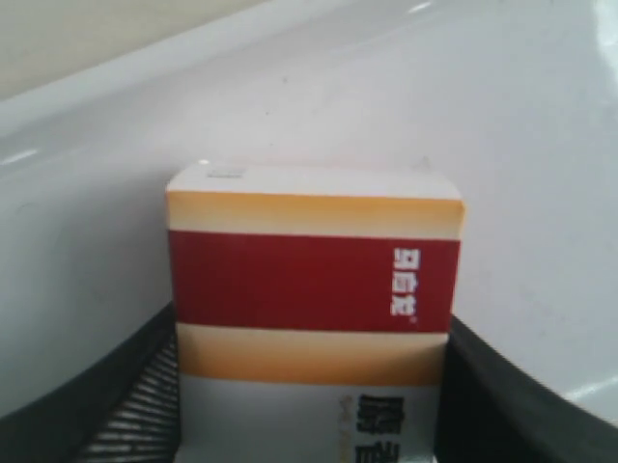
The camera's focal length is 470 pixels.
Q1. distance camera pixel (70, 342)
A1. ~13.2 cm.

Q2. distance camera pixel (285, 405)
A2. ~10.2 cm.

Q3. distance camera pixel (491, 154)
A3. ~13.9 cm.

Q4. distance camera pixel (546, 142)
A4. ~14.1 cm.

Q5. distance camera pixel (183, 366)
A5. ~10.1 cm.

